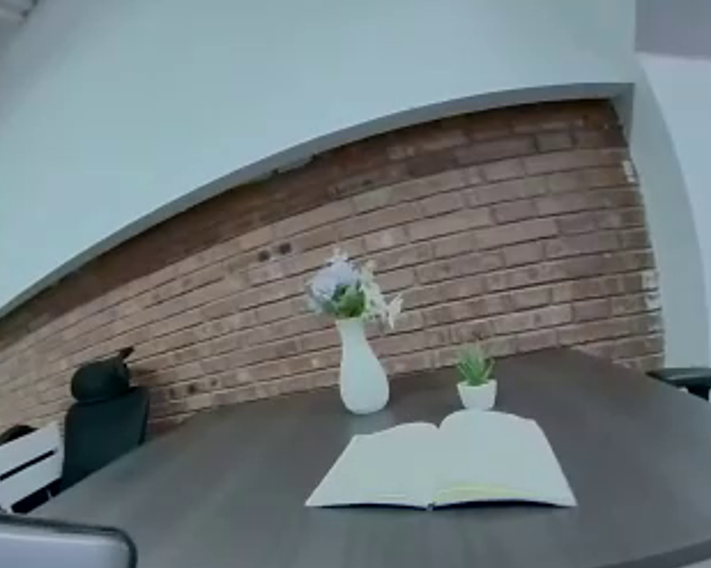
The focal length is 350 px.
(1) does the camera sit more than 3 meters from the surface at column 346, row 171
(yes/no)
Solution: no
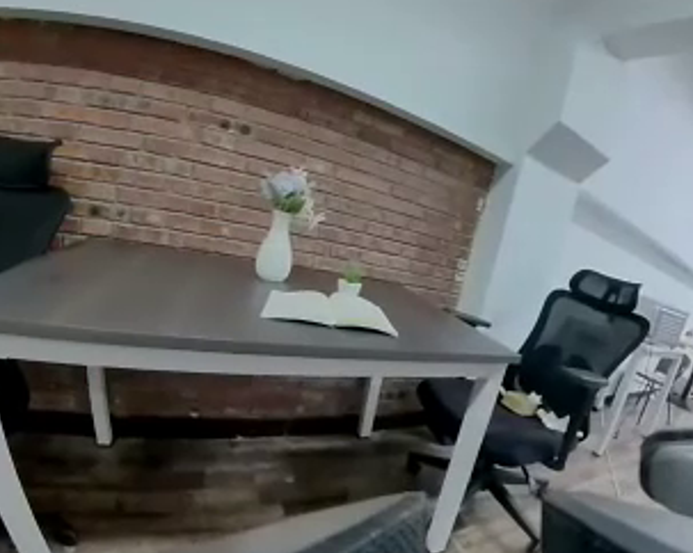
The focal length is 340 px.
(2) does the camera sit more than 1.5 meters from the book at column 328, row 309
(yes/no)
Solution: no
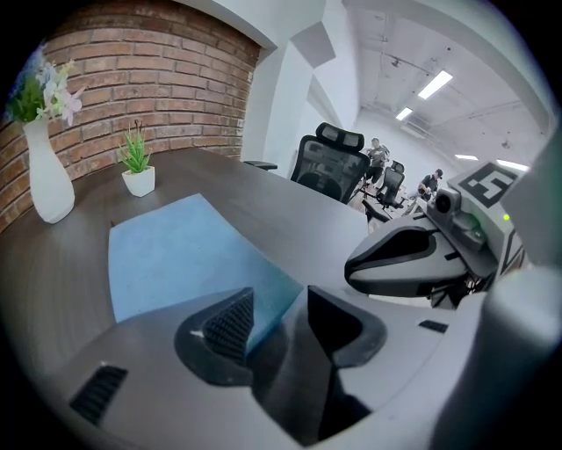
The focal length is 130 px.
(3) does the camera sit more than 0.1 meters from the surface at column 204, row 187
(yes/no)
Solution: yes
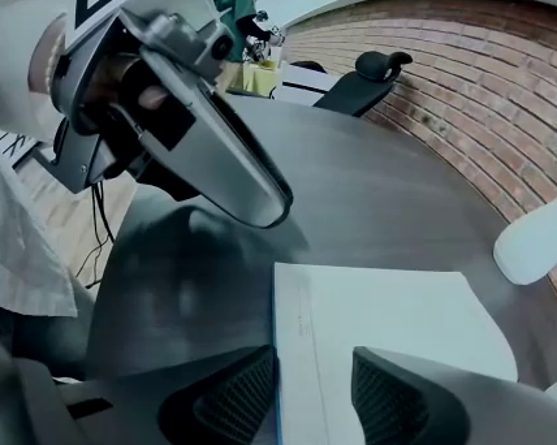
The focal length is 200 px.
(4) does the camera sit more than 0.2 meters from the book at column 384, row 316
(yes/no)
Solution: no
